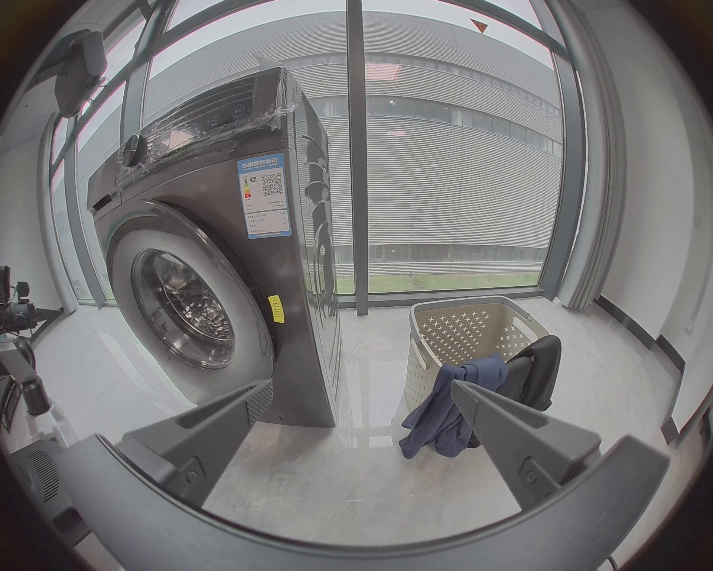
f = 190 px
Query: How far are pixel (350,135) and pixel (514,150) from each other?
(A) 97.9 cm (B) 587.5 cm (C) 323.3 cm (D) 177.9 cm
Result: A
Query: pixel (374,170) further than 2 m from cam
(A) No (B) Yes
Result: A
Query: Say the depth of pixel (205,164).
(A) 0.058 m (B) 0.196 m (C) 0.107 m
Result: B
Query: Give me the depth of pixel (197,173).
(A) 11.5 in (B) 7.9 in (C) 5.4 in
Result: B
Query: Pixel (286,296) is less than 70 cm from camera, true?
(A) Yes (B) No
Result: A
